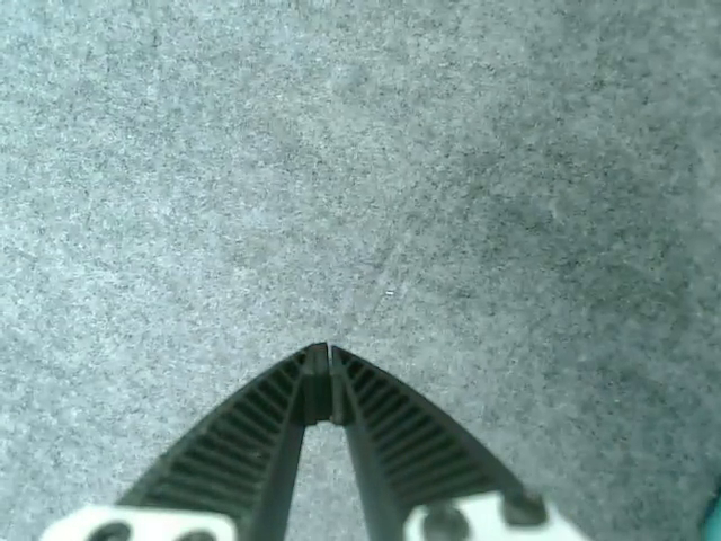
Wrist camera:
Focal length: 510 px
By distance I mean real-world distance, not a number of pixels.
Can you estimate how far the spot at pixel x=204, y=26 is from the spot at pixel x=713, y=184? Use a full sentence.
The Euclidean distance from the spot at pixel x=713, y=184 to the spot at pixel x=204, y=26 measures 227 millimetres.
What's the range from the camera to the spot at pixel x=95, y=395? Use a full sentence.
The spot at pixel x=95, y=395 is at a depth of 238 millimetres.
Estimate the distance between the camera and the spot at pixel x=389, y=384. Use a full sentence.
The camera sees the spot at pixel x=389, y=384 at a depth of 113 millimetres.
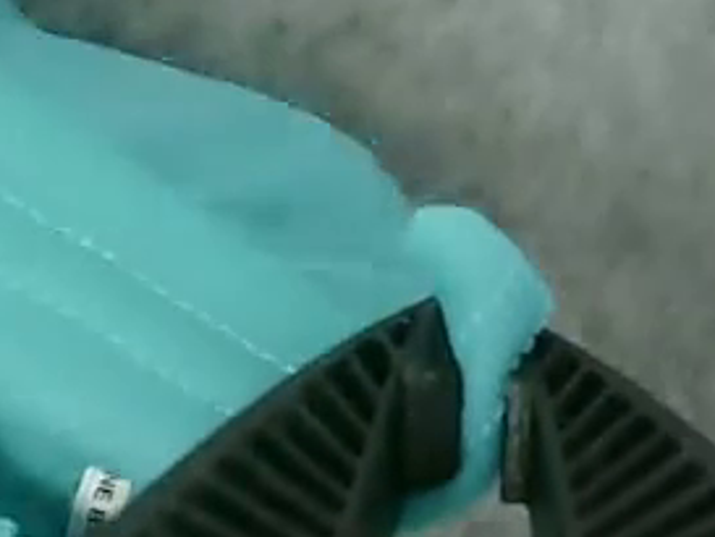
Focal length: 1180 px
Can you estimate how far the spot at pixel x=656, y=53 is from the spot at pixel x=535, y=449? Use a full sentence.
The Euclidean distance from the spot at pixel x=535, y=449 to the spot at pixel x=656, y=53 measures 198 millimetres.
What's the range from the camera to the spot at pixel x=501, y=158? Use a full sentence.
The spot at pixel x=501, y=158 is at a depth of 284 millimetres.
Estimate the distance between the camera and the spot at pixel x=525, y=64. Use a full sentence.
The camera sees the spot at pixel x=525, y=64 at a depth of 284 millimetres.
